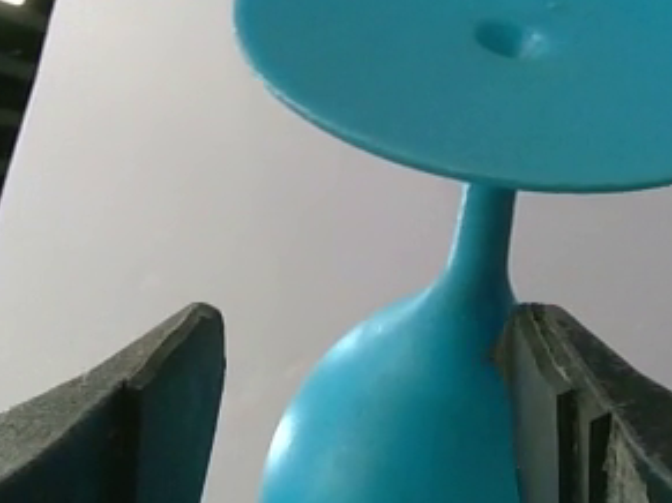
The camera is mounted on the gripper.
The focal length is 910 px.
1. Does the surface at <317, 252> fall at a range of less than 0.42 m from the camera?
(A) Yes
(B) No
B
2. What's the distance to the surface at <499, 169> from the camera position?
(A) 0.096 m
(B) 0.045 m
A
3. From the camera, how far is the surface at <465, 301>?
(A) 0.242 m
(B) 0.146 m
B
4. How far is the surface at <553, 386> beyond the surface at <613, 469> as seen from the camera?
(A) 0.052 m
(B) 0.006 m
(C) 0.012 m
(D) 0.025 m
D
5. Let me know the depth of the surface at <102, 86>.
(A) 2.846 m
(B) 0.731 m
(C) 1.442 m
B
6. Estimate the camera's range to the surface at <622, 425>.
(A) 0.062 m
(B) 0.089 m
B
